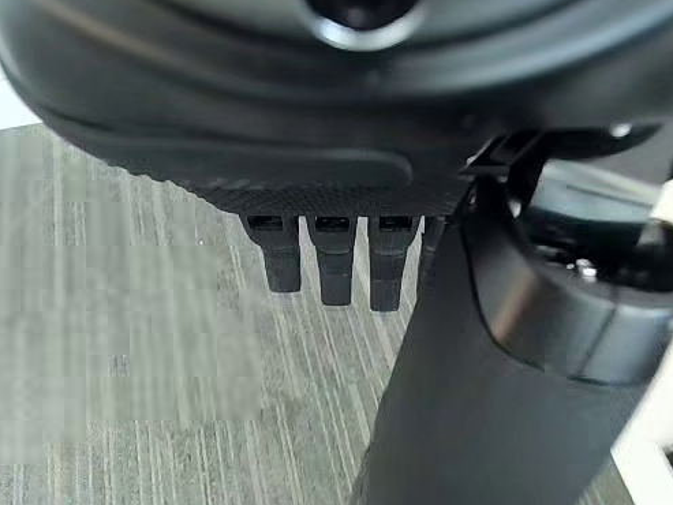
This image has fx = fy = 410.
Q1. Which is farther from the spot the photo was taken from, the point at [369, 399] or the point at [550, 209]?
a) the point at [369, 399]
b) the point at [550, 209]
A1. a)

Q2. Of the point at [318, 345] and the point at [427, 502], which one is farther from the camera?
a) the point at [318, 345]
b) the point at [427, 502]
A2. a)

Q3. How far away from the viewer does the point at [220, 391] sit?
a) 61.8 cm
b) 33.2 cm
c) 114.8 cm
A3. a)

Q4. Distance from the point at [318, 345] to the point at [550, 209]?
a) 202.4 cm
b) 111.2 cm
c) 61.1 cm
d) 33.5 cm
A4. c)

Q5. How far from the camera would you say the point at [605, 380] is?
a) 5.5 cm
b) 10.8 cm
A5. a)

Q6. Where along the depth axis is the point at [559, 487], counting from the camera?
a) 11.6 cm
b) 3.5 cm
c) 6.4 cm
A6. c)

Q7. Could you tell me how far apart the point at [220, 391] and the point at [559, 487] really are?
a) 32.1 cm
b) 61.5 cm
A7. b)

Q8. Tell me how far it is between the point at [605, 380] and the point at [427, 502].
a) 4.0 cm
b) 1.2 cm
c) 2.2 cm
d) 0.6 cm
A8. a)

